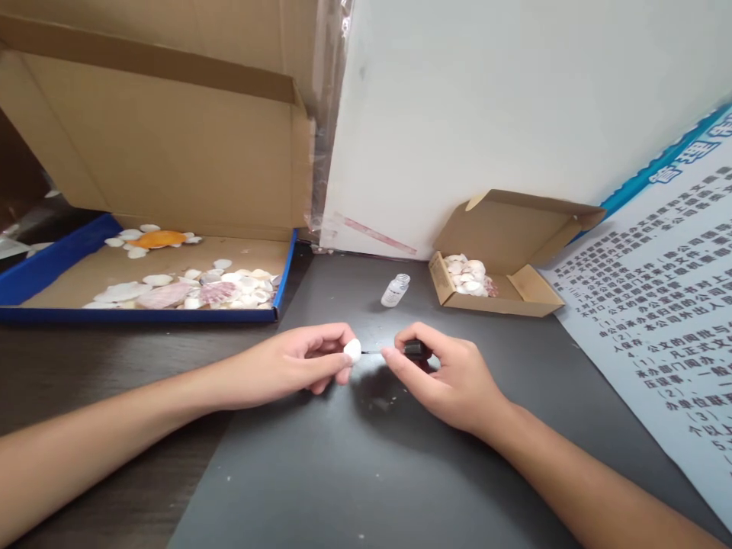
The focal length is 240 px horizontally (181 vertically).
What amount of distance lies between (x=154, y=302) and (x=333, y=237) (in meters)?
0.240

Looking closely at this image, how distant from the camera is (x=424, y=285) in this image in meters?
0.389

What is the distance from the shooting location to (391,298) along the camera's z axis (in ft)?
1.031

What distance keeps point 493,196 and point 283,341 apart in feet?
1.056

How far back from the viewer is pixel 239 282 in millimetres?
284

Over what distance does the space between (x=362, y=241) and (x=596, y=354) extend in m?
0.386

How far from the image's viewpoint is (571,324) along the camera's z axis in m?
0.358

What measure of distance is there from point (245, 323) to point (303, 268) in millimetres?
133

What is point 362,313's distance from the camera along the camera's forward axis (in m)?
0.320

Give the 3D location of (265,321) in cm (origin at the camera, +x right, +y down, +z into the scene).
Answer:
(-11.6, 7.1, 27.9)

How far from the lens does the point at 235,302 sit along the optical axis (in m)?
0.258

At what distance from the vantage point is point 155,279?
11.78 inches

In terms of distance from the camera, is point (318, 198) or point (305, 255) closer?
point (318, 198)

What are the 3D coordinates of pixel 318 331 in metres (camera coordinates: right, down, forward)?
(-0.041, 0.066, 0.209)

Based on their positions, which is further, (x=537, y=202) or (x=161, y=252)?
(x=161, y=252)

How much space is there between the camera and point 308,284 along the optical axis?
34.0cm

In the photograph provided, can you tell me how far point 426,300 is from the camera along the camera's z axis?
1.174 feet

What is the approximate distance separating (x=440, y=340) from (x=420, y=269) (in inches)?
9.54

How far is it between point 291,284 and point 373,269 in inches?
5.27

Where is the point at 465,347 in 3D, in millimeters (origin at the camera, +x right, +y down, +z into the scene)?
(80, 78, 194)
